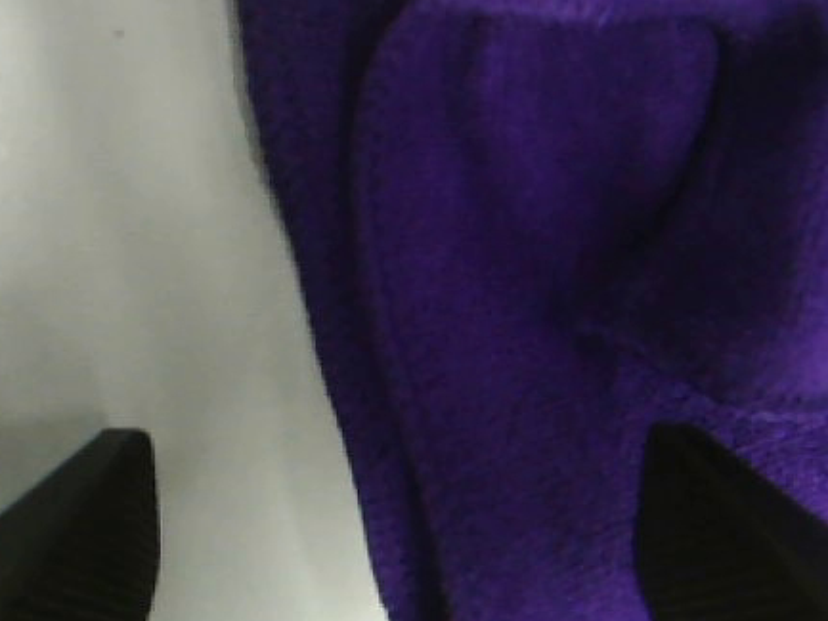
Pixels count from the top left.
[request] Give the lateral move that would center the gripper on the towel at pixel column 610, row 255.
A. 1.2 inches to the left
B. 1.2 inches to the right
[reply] B.
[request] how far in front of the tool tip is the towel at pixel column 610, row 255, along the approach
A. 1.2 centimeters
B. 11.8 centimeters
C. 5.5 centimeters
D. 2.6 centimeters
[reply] D.
